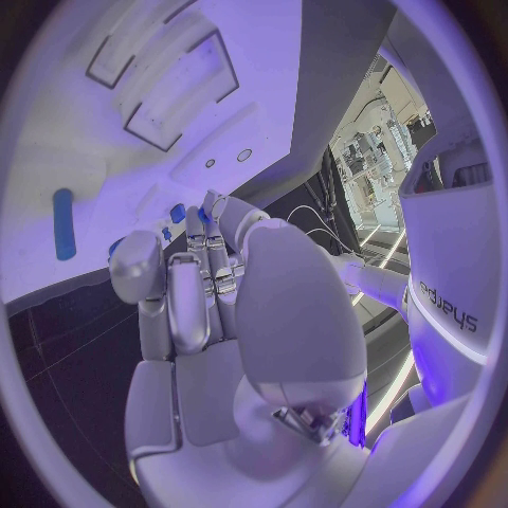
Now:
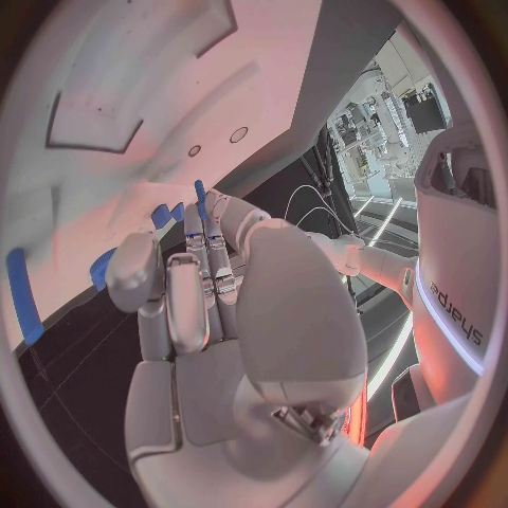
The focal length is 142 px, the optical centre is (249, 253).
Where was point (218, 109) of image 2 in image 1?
[229, 134]
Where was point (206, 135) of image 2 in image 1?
[219, 152]
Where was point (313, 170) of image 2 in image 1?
[317, 196]
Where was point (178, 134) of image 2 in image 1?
[200, 149]
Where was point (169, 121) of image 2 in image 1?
[195, 138]
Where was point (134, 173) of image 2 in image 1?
[165, 171]
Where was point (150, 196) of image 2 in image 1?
[172, 194]
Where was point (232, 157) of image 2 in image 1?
[239, 173]
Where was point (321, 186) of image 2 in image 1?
[324, 211]
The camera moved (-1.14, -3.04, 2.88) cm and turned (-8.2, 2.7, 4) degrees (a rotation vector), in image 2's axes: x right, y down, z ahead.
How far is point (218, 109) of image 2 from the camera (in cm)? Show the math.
Match in image 1: (229, 134)
Lens distortion: too large to triangulate
Depth ≈ 8.3 cm
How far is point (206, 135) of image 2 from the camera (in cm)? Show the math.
Match in image 1: (219, 152)
Lens distortion: too large to triangulate
Depth ≈ 10.3 cm
